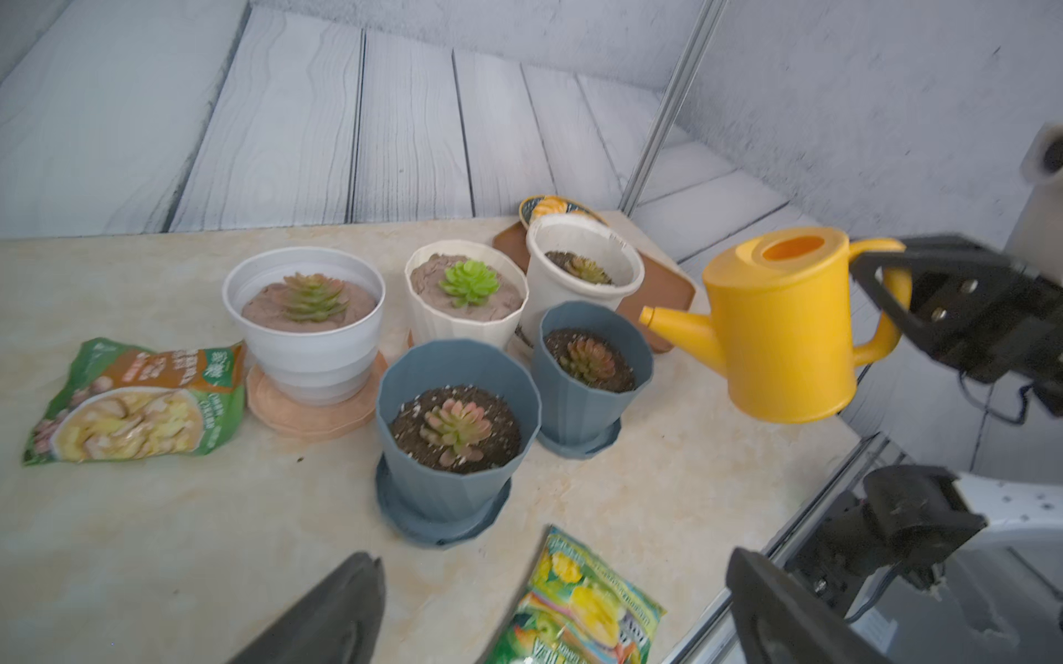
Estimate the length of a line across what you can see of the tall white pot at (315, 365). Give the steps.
Physical span ≈ 14.7 cm
Edge pixels: (291, 397), (309, 247)
Span in pixels = √((309 - 291)² + (397 - 247)²) = 151 px
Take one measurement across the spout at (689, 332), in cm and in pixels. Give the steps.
Physical span ≈ 3.1 cm
Edge pixels: (680, 347), (701, 314)
Span in pixels = √((701 - 680)² + (347 - 314)²) = 39 px
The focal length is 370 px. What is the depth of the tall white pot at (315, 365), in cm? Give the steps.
Depth = focal length × physical span / span in pixels = 370 × 14.7 / 151 = 36.0 cm
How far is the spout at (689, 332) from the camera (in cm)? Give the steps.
Depth = focal length × physical span / span in pixels = 370 × 3.1 / 39 = 29.4 cm
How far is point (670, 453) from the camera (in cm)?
50.8
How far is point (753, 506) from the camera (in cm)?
49.8
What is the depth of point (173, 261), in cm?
46.6
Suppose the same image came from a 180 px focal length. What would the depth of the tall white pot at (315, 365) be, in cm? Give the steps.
Depth = focal length × physical span / span in pixels = 180 × 14.7 / 151 = 17.5 cm
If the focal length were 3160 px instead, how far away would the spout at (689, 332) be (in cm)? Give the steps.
Depth = focal length × physical span / span in pixels = 3160 × 3.1 / 39 = 251.2 cm
